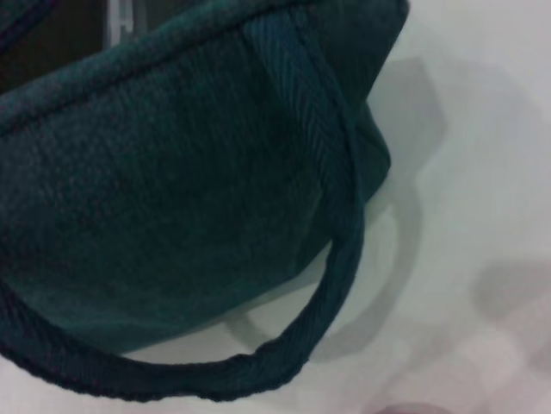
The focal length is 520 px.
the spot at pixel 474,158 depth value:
324 millimeters
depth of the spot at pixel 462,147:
327 millimeters
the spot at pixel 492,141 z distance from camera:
324 millimeters
